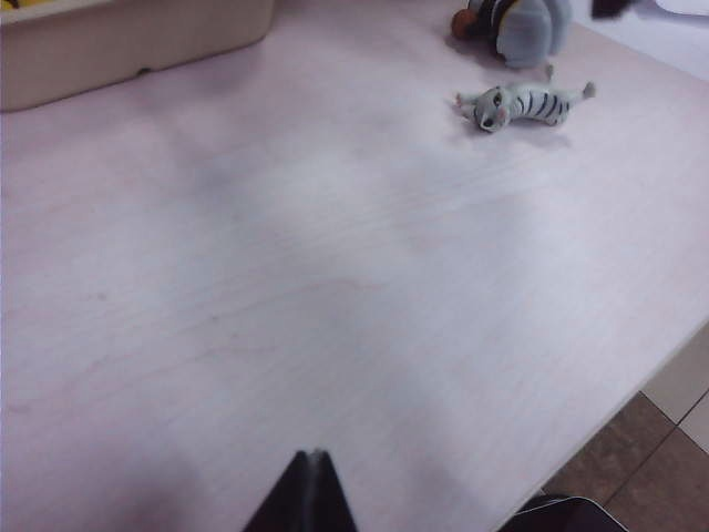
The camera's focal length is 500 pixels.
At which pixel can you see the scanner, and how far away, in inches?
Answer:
I don't see the scanner anywhere in the frame.
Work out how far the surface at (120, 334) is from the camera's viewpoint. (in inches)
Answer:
6.5 in
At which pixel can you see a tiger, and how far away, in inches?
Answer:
(521, 105), 9.1 in
